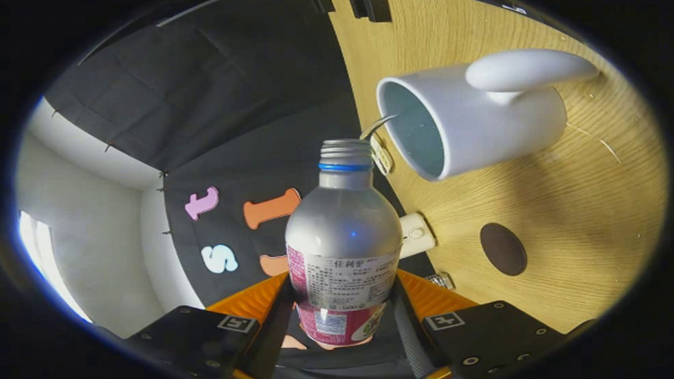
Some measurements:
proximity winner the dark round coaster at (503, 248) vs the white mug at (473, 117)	The white mug
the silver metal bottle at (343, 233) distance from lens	9.7 centimetres
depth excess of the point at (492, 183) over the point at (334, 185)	8.7 centimetres
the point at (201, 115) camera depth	74.8 centimetres
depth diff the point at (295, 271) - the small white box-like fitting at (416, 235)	-41.2 centimetres
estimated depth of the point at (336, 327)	10.9 centimetres
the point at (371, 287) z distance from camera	10.4 centimetres
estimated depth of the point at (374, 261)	10.0 centimetres
